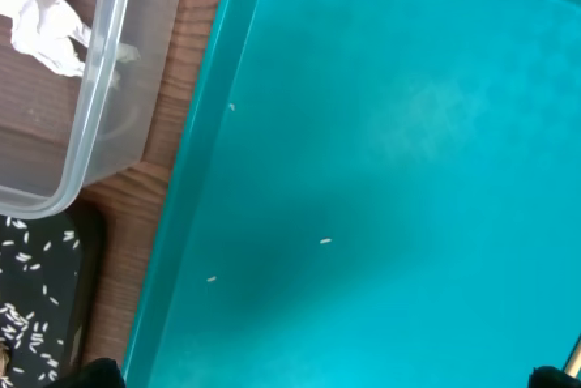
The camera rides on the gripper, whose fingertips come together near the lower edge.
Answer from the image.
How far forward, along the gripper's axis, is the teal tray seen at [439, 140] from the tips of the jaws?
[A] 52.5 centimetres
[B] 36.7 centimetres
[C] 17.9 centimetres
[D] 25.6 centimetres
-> [C] 17.9 centimetres
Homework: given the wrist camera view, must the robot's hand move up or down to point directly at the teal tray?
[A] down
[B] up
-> [B] up
